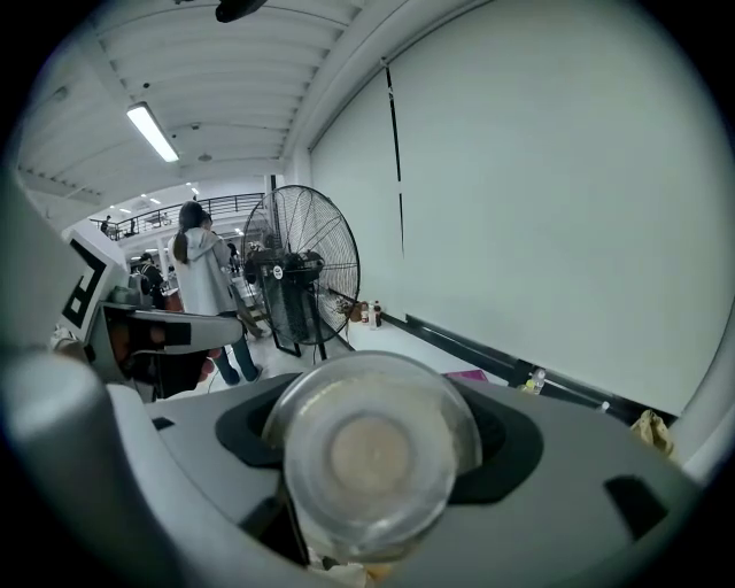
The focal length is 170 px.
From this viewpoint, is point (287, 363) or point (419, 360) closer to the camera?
point (419, 360)

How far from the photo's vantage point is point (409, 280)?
113.3cm

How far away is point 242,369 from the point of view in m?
1.336

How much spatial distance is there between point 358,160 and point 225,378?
2.265m

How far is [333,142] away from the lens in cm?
150.3

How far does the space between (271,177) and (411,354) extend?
5.617 metres

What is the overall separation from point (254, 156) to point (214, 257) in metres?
2.632

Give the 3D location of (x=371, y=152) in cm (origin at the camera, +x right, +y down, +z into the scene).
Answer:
(-1.2, -106.9, 110.5)

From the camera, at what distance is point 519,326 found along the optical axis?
2.038ft

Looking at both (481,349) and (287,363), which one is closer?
(481,349)

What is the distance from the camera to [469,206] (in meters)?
0.694

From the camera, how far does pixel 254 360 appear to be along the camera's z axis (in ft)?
5.388

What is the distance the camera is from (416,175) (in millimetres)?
875

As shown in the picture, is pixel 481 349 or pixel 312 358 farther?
pixel 312 358

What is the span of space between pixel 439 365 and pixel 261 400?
1126 mm

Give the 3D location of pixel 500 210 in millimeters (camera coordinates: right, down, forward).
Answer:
(528, -344, 589)

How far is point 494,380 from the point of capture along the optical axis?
793 millimetres

